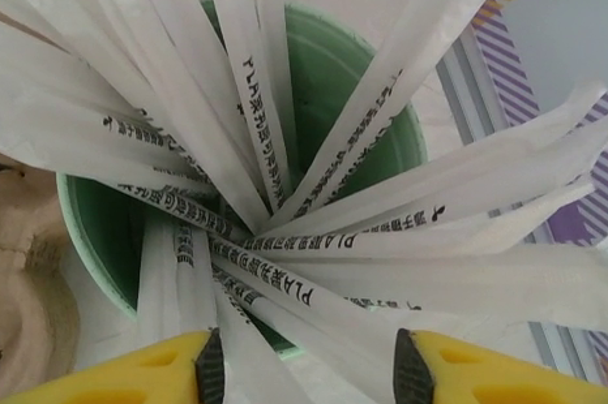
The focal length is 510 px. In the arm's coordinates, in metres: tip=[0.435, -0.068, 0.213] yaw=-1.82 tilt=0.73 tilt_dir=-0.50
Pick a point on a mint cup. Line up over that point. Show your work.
Mint cup: at (346, 72)
Going straight down, the gripper lands at: (275, 340)
Offset right in the image ≈ 0.029 m
Offset up in the image ≈ 0.086 m
Image right, in the arm's axes = (cos(yaw), sin(yaw)) = (cos(-1.82), sin(-1.82)) = (-0.247, -0.969)
Image up, in the arm's axes = (-sin(yaw), cos(yaw)) = (0.969, -0.247)
Move = offset right × image right + offset up × image up = 0.029 × (-0.247, -0.969) + 0.086 × (0.969, -0.247) = (0.076, -0.049) m
New position = tip + move = (0.435, -0.068) + (0.076, -0.049) = (0.511, -0.117) m
Length of the move = √(0.076² + (-0.049)²) = 0.090 m
Lined up to begin with (within 0.02 m)? 0.090 ≥ 0.02, so no
